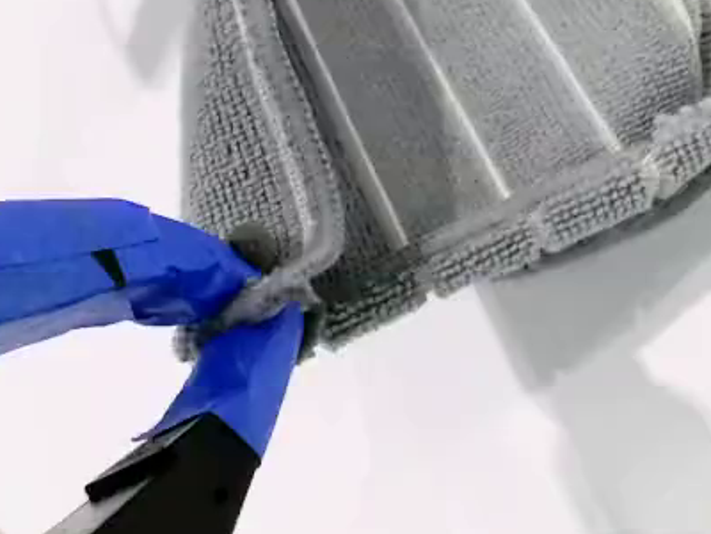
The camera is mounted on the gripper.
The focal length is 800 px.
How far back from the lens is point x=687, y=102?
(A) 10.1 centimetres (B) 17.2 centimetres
B

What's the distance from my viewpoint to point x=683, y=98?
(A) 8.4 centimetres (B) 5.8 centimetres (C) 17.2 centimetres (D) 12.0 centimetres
C

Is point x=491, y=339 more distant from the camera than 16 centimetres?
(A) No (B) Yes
B

